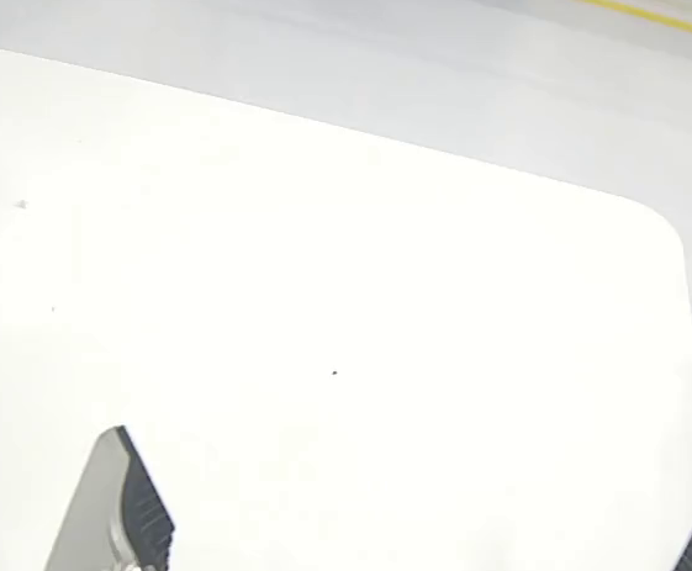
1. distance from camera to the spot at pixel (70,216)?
approximately 44.2 centimetres
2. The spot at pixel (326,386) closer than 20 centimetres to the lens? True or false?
false
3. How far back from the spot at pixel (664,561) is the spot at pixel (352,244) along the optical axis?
approximately 16.5 centimetres
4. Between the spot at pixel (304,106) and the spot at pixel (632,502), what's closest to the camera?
the spot at pixel (632,502)
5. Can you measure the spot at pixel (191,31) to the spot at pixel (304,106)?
approximately 56.0 centimetres
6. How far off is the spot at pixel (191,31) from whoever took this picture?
approximately 216.0 centimetres
